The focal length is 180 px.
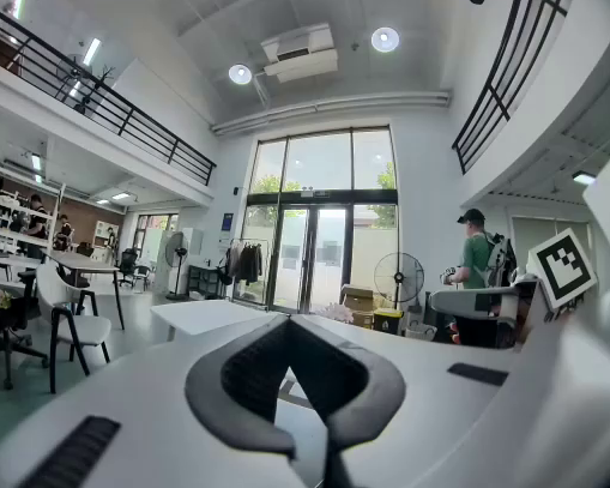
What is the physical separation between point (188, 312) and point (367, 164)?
4217 millimetres

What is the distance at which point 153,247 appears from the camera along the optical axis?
498.5 cm

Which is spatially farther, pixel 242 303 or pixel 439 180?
pixel 242 303

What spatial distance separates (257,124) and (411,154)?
3863mm

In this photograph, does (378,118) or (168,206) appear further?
(168,206)

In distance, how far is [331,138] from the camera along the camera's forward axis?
4157mm

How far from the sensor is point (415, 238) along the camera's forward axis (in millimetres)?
3070

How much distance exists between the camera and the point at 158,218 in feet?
17.14

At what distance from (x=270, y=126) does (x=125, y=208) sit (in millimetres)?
6223

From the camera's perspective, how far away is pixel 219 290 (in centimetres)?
386.8

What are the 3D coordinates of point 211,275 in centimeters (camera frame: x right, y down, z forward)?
(-219.0, 77.1, 394.3)

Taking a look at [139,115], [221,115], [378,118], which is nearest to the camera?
[139,115]

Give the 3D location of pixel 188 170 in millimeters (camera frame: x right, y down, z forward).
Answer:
(-2956, -1849, 3850)

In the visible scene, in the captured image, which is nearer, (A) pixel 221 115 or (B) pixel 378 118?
(B) pixel 378 118

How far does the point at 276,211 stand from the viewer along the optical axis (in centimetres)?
421.7

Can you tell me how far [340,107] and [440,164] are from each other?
2.55m

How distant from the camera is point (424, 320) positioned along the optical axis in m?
2.61

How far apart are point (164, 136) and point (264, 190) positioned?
9.085 feet

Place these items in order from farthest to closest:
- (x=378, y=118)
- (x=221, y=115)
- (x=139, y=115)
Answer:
1. (x=221, y=115)
2. (x=378, y=118)
3. (x=139, y=115)

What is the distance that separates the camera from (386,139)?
3.78m

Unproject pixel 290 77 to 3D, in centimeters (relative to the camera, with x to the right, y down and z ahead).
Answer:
(-24.5, -379.5, 316.6)

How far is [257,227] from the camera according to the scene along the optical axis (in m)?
4.33

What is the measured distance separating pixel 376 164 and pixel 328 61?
8.195ft
